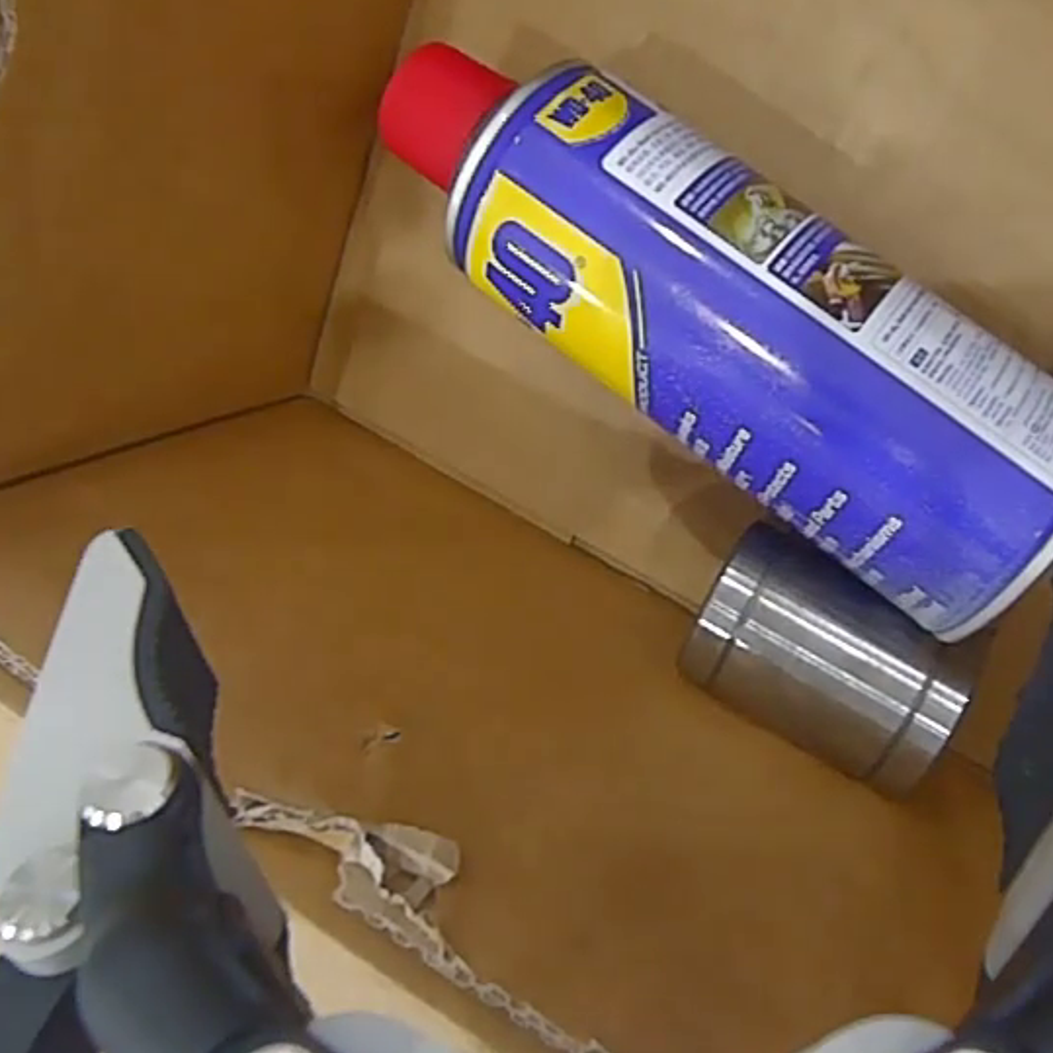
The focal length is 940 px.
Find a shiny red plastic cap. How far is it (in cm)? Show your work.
Location: (440, 94)
Endpoints: (403, 158), (469, 57)
Apparent size = √((469 - 403)² + (158 - 57)²) = 121 px
Actual size ≈ 3.0 cm
Distance from the camera = focal length × actual size / apparent size = 940 × 3.0 / 121 = 23.3 cm
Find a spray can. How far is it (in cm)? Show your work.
Location: (893, 430)
Endpoints: (647, 416), (804, 207)
Apparent size = √((804 - 647)² + (416 - 207)²) = 261 px
Actual size ≈ 6.0 cm
Distance from the camera = focal length × actual size / apparent size = 940 × 6.0 / 261 = 21.6 cm
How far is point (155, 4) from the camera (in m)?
0.198
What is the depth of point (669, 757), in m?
0.235
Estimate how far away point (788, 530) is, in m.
0.254
